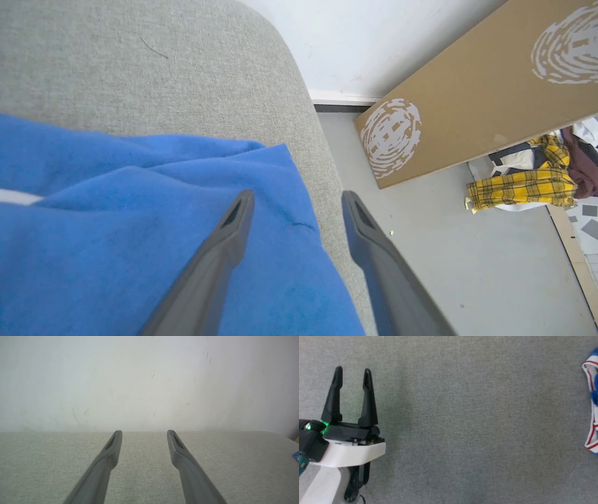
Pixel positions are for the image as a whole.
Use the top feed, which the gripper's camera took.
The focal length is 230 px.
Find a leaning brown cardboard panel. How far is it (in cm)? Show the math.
Position in the image: (476, 93)
Edges: (465, 33), (507, 147)
Size in the image = sqrt((507 - 465)**2 + (147 - 33)**2) = 121 px
Actual size ~ 24.7 cm
Distance = focal length * actual size / size in the image = 230 * 24.7 / 121 = 47.0 cm
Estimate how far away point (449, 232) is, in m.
0.85
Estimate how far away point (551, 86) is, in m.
0.37
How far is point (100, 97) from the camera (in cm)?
11.8
